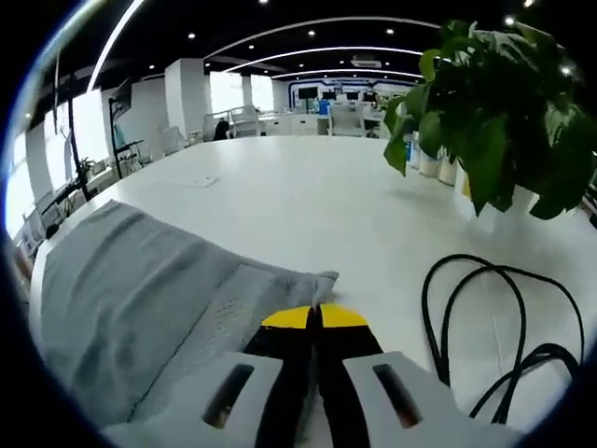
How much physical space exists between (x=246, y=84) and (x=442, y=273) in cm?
693.7

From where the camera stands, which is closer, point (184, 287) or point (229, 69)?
point (184, 287)

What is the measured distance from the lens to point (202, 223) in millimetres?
246

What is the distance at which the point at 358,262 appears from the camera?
0.577 ft

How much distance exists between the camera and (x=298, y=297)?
0.14m

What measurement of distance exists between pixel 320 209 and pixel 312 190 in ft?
0.20

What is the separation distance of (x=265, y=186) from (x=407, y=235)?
247 millimetres

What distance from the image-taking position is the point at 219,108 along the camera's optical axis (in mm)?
4566

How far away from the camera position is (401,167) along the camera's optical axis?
277 mm

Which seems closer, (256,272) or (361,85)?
(256,272)

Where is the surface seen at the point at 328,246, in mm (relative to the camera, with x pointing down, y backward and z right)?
(28, -197, 20)

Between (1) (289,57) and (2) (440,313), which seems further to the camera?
(1) (289,57)

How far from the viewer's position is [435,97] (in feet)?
0.54

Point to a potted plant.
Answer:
(504, 103)

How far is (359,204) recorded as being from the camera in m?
0.27

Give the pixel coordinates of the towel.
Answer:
(131, 289)

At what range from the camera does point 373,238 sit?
20.3 centimetres

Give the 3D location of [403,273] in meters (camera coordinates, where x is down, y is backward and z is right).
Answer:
(0.049, -0.159, 0.086)

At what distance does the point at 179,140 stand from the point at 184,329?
3754 millimetres
